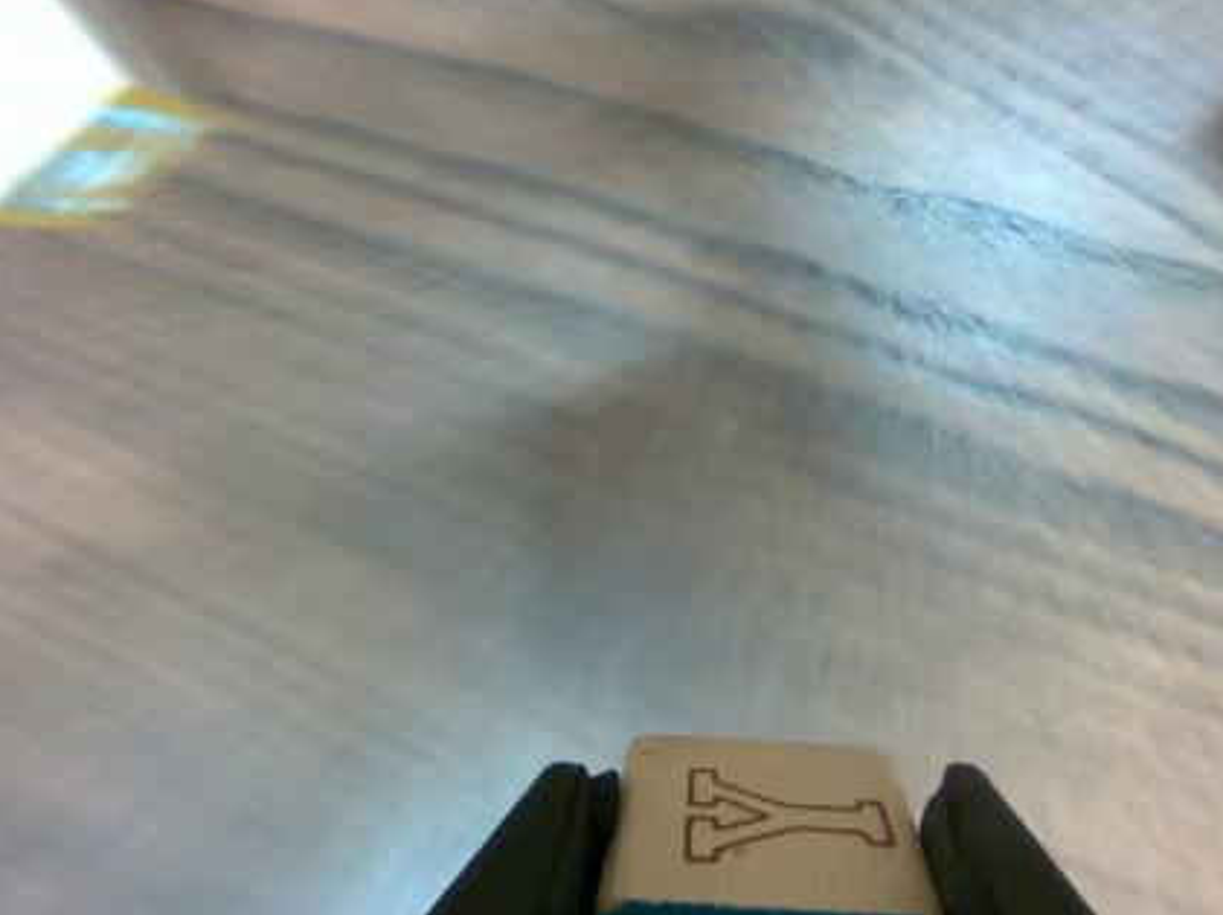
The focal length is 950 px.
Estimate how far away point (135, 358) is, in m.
0.161
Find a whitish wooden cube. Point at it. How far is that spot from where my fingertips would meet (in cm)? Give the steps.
Where the fingertips would meet: pixel (732, 824), depth ≈ 9.5 cm
Whitish wooden cube: pixel (768, 910), depth ≈ 7.1 cm
Forward = object depth - fingertip depth = 7.1 - 9.5 = -2.4 cm
Right of the fingertips ≈ 0.3 cm
Down from the fingertips ≈ -0.2 cm
Total distance = √(forward² + right² + down²) = √((-2.4)² + 0.3² + (-0.2)²) = 2.4 cm
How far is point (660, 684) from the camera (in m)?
0.176
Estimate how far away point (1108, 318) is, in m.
0.162
